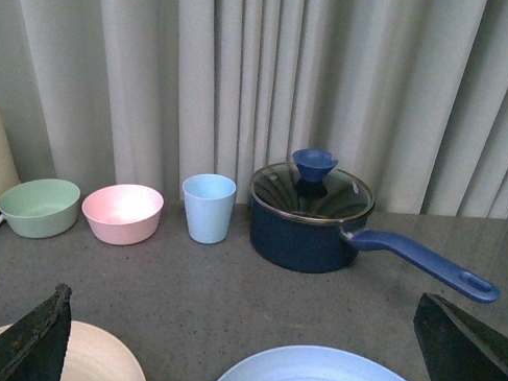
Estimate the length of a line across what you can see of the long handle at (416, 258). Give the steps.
Real size ≈ 16.2 cm
Edges: (356, 232), (499, 295)
Apparent size = √((499 − 356)² + (295 − 232)²) = 156 px
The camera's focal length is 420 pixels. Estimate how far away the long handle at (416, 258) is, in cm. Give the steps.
Depth = focal length × real size / apparent size = 420 × 16.2 / 156 = 43.6 cm
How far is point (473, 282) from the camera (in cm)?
40.0
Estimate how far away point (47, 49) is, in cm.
58.8
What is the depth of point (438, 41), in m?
0.546
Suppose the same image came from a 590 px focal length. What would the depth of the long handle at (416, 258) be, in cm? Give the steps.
Depth = focal length × real size / apparent size = 590 × 16.2 / 156 = 61.3 cm
